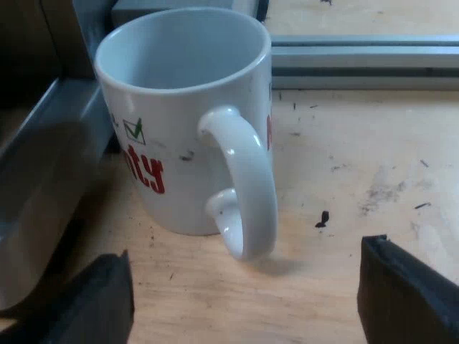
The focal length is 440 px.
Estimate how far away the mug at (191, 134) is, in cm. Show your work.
Actual size ≈ 7.4 cm
Opposite edges: (118, 137), (269, 131)
Apparent size = sqrt((269 - 118)^2 + (137 - 131)^2) = 151 px
Depth = focal length * actual size / apparent size = 440 * 7.4 / 151 = 21.6 cm
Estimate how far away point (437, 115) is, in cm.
30.4
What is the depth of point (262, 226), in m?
0.179
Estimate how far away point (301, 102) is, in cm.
32.7
